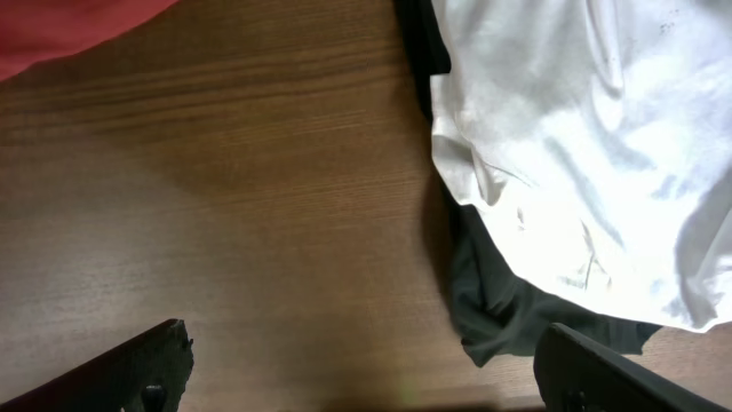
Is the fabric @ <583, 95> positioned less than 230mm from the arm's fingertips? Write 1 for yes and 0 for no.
1
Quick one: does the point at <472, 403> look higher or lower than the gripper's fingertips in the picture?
lower
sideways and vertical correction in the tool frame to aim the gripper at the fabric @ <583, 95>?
116mm to the right, 43mm up
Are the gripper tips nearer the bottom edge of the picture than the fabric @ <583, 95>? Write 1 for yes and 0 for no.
1
